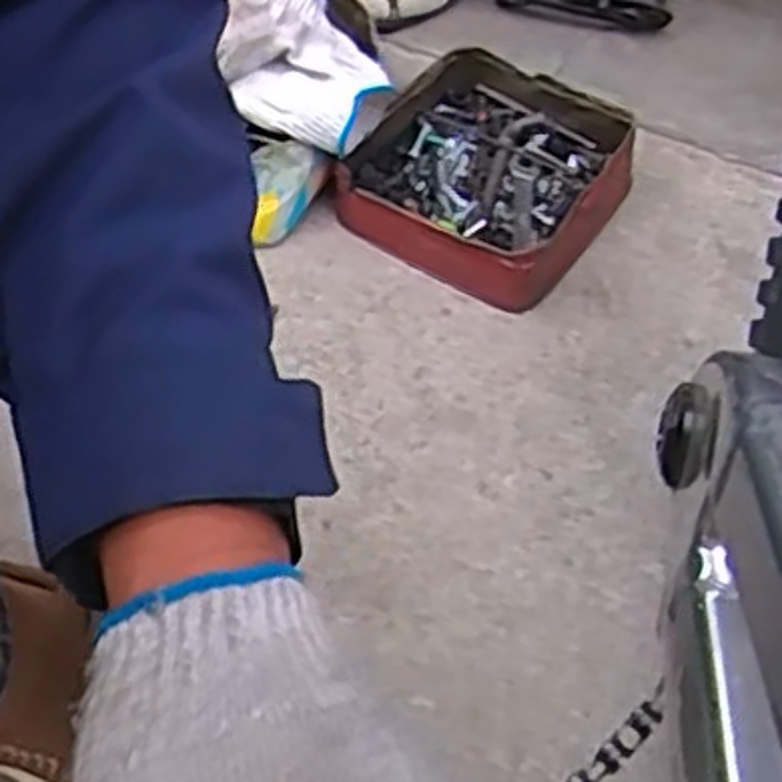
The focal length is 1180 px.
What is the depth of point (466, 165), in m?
0.77
